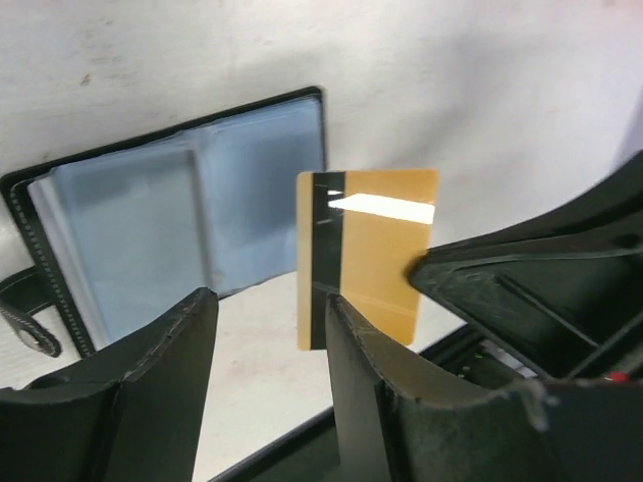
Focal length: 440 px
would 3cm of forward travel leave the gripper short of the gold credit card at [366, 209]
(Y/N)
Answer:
Y.
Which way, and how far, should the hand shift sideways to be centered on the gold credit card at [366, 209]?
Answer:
Right 3.7cm.
